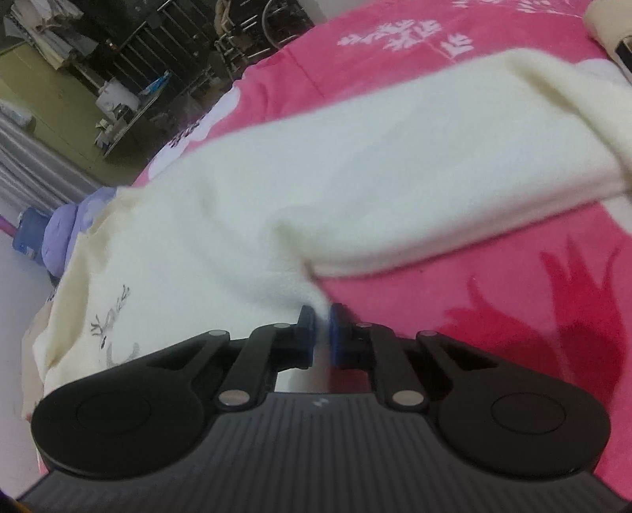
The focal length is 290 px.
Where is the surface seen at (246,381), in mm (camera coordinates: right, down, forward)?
(-18, 29, 62)

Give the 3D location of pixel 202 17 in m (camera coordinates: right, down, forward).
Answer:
(-1.086, -2.154, 1.828)

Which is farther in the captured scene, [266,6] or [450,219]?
[266,6]

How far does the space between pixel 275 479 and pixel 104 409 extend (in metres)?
0.042

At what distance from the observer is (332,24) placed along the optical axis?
0.923ft

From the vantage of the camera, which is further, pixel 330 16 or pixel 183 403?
pixel 330 16

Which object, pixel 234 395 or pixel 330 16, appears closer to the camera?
pixel 234 395

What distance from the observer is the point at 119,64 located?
1831mm

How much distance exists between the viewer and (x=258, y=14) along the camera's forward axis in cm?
118.8

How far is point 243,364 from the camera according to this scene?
0.230 feet

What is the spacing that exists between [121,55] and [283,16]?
186.2 cm

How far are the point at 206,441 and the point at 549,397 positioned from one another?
76 mm

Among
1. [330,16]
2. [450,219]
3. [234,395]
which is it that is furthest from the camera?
[330,16]

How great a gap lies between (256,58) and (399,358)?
74.82 inches

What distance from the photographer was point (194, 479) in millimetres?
36

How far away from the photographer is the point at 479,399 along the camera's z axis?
0.055 metres

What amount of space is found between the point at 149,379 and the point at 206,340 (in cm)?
2.4

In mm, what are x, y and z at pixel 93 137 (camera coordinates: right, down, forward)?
(-1597, -828, 1459)

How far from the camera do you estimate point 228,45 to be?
1.379 meters

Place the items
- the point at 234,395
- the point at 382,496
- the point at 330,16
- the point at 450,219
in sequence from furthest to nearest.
1. the point at 330,16
2. the point at 450,219
3. the point at 234,395
4. the point at 382,496

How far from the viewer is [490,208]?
112 mm

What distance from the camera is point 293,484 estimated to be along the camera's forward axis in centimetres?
3.7

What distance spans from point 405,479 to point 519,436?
27 millimetres
